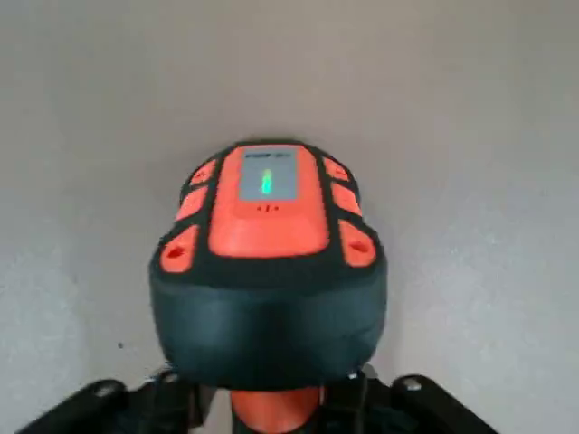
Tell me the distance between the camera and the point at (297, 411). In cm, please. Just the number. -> 10.3
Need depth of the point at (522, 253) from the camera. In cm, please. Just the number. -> 17.0
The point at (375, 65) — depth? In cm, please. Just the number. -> 15.6
